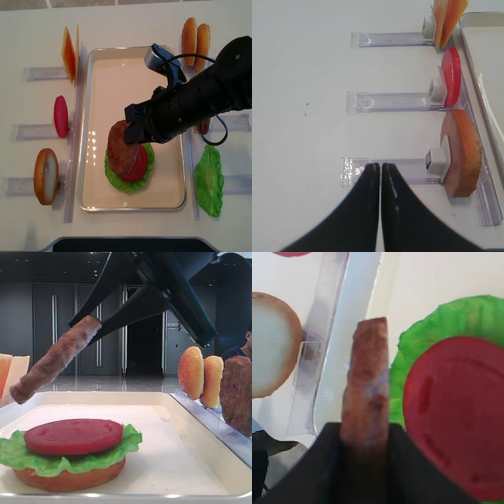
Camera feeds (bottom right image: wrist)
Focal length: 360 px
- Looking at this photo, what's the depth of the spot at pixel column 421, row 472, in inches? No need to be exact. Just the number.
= 3
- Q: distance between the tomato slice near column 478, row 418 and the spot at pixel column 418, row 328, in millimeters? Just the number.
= 66
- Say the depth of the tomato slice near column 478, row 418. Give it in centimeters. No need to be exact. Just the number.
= 19
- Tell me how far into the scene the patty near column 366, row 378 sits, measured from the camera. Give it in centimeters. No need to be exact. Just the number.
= 11
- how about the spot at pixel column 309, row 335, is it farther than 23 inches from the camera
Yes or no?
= No.
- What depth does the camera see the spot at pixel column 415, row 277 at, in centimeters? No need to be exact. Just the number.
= 24
